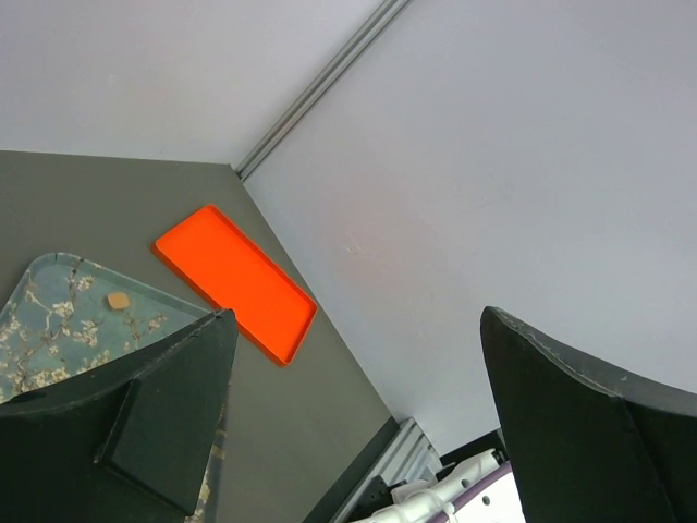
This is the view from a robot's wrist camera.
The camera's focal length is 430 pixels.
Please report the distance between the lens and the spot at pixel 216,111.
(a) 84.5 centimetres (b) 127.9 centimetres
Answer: (a)
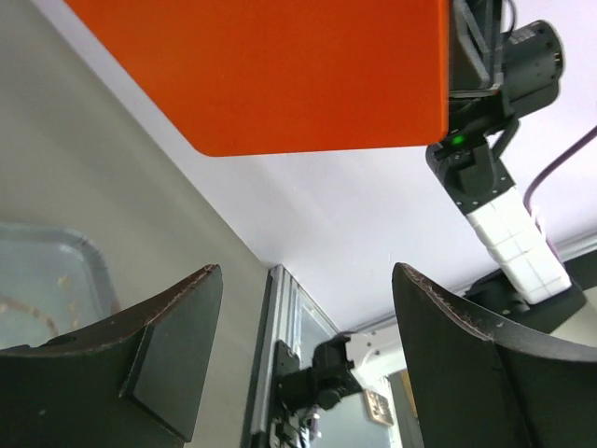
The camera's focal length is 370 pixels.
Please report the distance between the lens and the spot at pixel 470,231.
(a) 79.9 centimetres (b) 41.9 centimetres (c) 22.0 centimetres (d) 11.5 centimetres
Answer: (a)
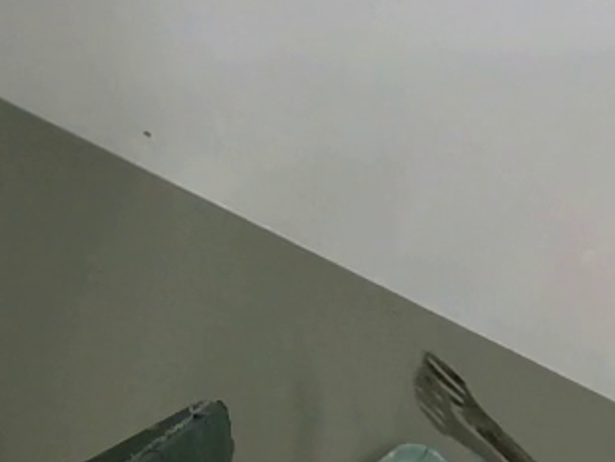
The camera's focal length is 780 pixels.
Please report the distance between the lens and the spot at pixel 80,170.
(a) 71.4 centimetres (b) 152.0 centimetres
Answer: (a)
